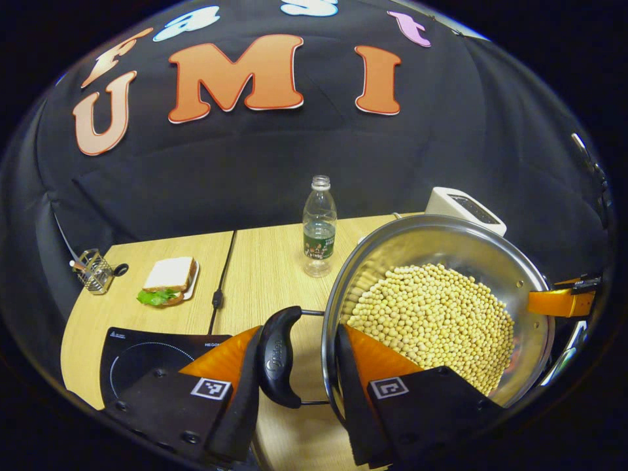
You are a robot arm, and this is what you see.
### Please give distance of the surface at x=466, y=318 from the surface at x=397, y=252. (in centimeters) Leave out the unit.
13.2

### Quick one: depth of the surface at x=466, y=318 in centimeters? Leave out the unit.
17.6

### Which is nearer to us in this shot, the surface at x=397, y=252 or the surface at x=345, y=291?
surface at x=345, y=291

